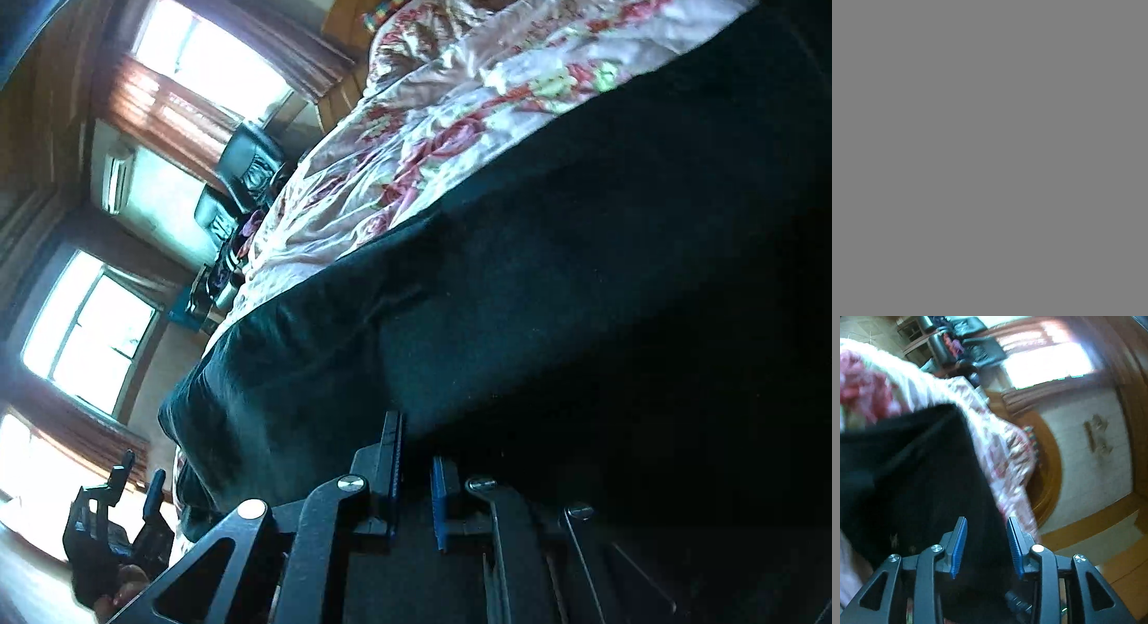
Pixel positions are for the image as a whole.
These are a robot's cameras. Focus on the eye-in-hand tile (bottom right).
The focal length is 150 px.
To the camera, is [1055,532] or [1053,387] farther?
[1055,532]

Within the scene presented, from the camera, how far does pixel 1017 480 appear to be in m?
0.809

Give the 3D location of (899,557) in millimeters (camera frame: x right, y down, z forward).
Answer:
(-52, 48, 57)

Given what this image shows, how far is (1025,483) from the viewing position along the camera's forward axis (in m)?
1.567

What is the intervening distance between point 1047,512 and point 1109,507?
1.334m

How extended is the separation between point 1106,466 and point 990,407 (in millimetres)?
2053

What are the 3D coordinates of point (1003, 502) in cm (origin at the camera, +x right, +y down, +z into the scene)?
(3.4, 11.8, 51.8)

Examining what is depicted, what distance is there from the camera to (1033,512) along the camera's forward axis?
7.086ft

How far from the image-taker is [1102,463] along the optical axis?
188.2 cm

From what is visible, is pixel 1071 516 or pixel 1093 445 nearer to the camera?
pixel 1093 445

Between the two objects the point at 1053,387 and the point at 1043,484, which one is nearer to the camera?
the point at 1053,387

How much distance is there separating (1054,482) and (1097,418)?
3.724 feet

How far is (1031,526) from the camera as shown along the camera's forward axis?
0.848 meters

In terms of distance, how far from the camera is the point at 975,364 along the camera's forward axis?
145.3cm

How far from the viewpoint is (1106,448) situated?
162.5 centimetres

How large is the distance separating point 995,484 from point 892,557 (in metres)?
0.407

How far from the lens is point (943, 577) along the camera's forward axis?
0.056 m
